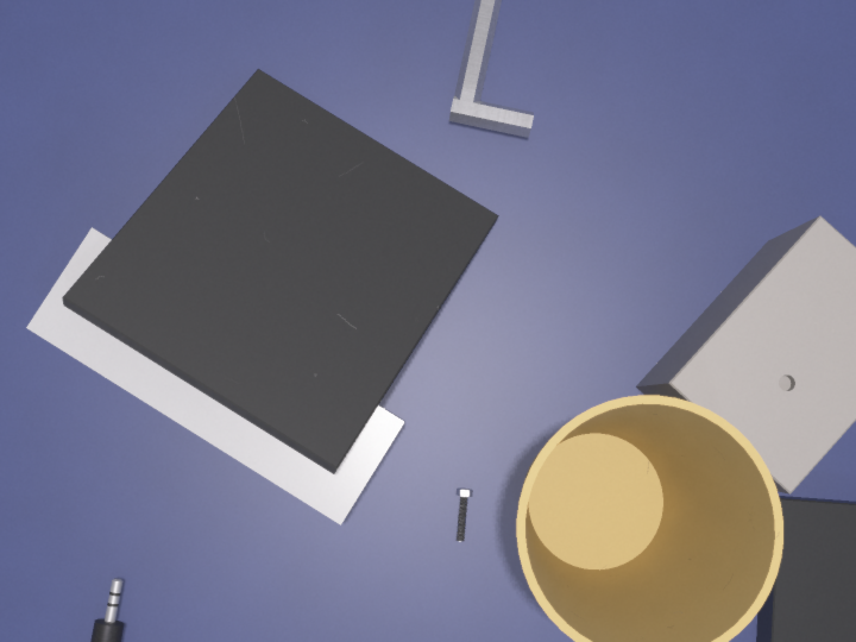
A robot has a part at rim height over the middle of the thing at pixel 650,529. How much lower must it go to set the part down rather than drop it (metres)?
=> 0.08 m
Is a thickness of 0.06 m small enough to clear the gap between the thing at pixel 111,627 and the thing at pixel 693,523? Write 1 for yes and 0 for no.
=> 1
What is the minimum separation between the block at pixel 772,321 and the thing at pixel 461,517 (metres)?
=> 0.06 m
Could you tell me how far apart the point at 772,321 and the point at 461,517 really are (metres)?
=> 0.12 m
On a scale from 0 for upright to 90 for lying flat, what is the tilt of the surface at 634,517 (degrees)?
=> 90 deg
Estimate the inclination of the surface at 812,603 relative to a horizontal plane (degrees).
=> 0 deg
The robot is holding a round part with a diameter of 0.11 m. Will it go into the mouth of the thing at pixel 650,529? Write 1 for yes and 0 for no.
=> 0
